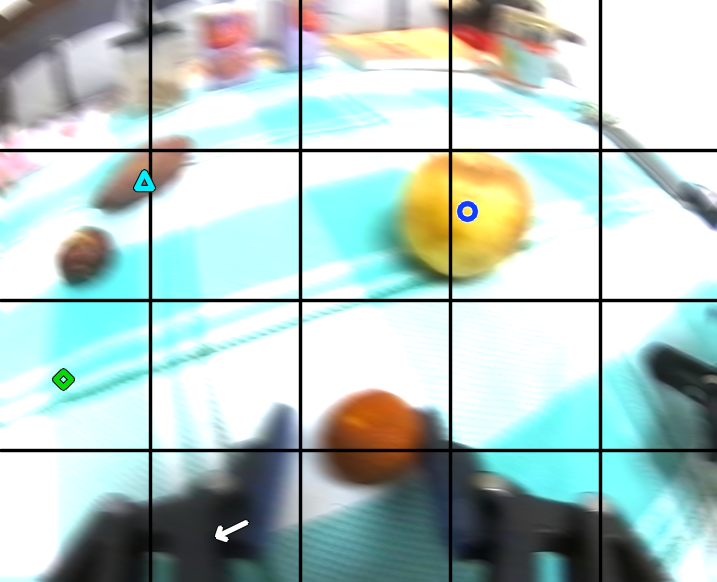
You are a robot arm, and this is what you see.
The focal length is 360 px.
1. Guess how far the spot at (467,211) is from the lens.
~5.4 inches
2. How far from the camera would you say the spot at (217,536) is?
~2.2 inches
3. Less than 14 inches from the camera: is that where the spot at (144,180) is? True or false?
true
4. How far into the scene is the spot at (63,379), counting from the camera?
~5.1 inches
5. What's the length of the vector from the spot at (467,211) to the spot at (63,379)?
~8.0 inches
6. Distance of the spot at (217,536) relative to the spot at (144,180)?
~9.0 inches
